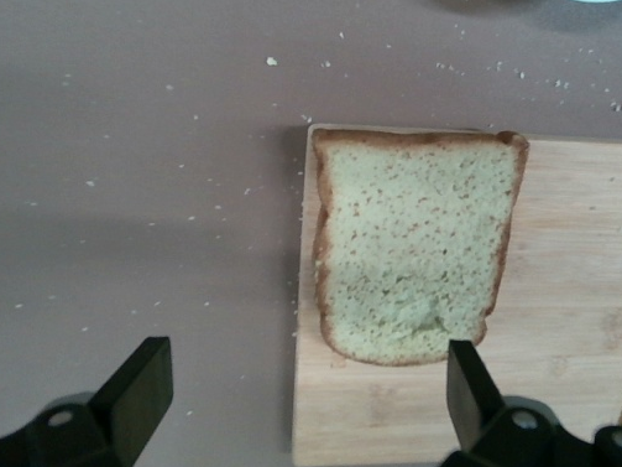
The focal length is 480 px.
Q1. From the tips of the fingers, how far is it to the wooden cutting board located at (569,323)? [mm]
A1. About 222 mm from the wooden cutting board.

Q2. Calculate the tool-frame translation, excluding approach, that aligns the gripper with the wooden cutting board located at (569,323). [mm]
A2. Shift 160 mm to the right and 54 mm down.

